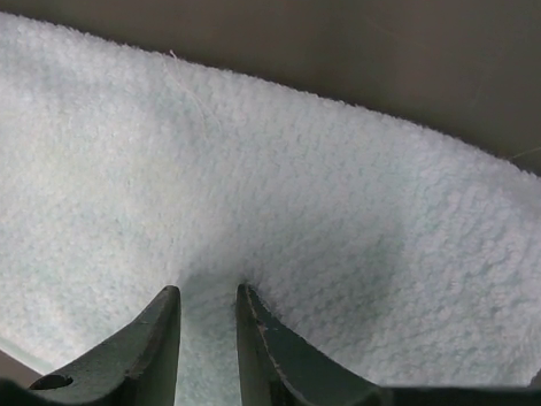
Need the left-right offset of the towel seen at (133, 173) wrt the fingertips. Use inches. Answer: 1.0 inches left
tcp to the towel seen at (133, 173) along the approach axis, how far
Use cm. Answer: 2.5 centimetres
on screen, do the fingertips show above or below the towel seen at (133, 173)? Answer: below
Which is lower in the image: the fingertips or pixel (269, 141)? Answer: the fingertips
